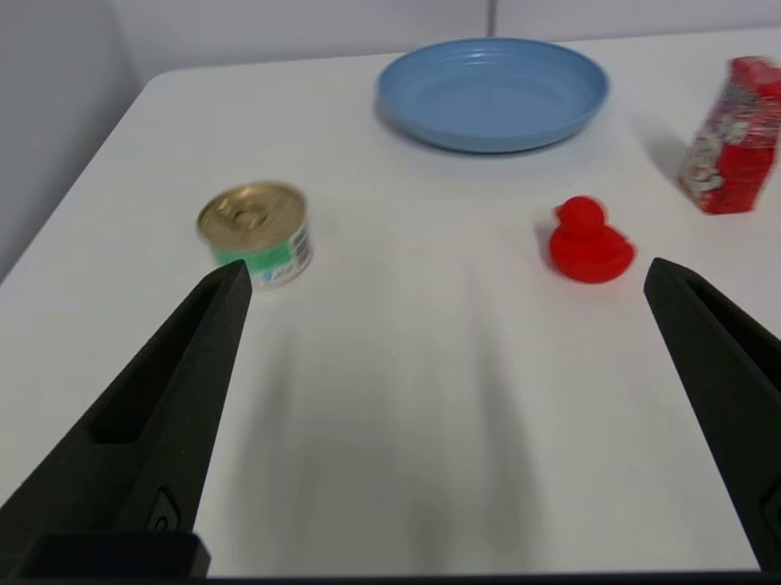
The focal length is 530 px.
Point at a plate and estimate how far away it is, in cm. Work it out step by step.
Location: (477, 94)
Edges: (377, 95), (606, 95)
Size in pixels = 606 - 377 = 229 px
Actual size ≈ 19.5 cm
Depth = focal length × actual size / size in pixels = 530 × 19.5 / 229 = 45.1 cm
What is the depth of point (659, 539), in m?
0.21
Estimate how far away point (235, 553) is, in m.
0.21
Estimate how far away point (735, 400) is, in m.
0.09
